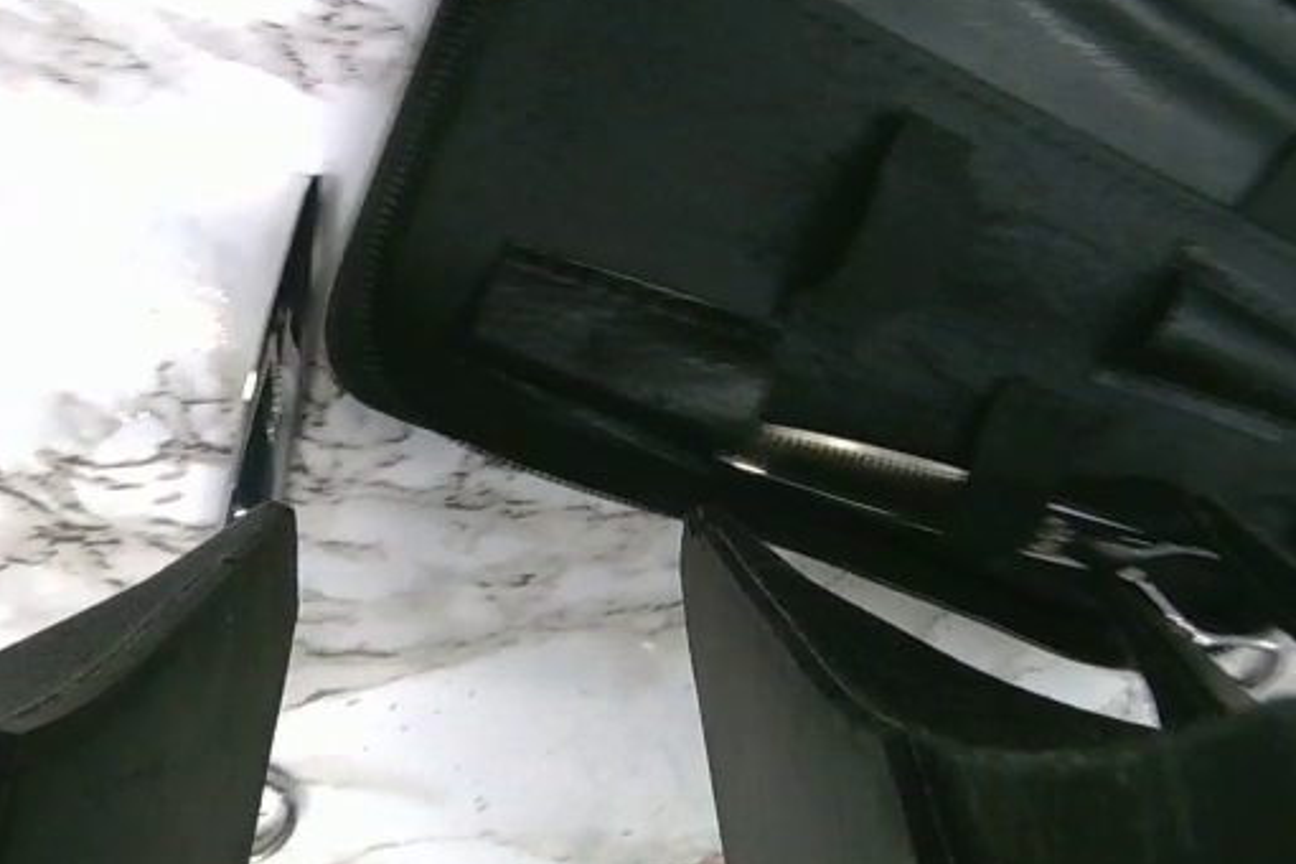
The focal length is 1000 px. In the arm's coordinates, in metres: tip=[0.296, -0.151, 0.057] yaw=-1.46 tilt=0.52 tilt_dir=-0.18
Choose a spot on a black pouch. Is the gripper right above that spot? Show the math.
Black pouch: at (862, 146)
Going straight down, the gripper lands at: (464, 427)
Error right in the image ≈ 0.069 m
Error up in the image ≈ 0.050 m
Image right, in the arm's axes = (cos(yaw), sin(yaw)) = (cos(-1.46), sin(-1.46)) = (0.111, -0.994)
Image up, in the arm's axes = (-sin(yaw), cos(yaw)) = (0.994, 0.111)
Move = error right × image right + error up × image up = 0.069 × (0.111, -0.994) + 0.050 × (0.994, 0.111) = (0.057, -0.063) m
Target = tip + move = (0.296, -0.151) + (0.057, -0.063) = (0.353, -0.214) m
Distance to move = √(0.057² + (-0.063)²) = 0.085 m
Lined up (within 0.02 m)? 0.085 ≥ 0.02, so no
